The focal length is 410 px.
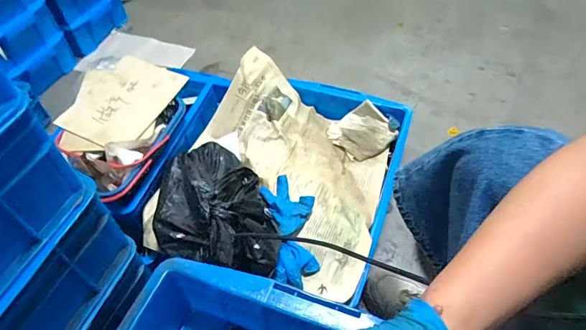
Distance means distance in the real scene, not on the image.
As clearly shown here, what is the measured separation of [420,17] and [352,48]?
0.354m

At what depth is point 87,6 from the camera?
1215 mm

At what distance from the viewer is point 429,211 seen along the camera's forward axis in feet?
1.715

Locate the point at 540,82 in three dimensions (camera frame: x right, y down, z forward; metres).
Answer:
(0.668, -0.222, 1.112)

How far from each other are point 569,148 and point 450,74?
35.56 inches

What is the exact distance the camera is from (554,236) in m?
0.287

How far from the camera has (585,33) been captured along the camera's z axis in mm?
1165

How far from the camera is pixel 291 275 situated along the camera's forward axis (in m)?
0.634

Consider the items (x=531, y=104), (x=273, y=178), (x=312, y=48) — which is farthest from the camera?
(x=312, y=48)

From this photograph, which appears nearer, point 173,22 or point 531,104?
point 531,104

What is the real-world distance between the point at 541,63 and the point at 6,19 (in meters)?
1.400

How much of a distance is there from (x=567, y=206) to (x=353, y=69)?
0.923m

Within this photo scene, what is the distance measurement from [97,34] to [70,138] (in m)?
0.692

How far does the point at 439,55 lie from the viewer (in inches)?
46.87

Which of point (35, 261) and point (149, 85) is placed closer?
point (35, 261)

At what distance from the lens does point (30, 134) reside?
318mm

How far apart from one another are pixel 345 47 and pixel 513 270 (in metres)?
1.048

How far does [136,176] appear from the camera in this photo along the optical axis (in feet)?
2.277

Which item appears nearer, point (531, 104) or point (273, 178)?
point (273, 178)

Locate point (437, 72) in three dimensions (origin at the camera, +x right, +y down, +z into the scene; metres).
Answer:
(0.404, -0.257, 1.150)

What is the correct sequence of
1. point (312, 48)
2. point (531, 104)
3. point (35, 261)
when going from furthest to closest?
point (312, 48) → point (531, 104) → point (35, 261)

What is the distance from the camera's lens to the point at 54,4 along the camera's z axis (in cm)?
111.4

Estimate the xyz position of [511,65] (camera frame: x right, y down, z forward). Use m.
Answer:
(0.615, -0.280, 1.158)
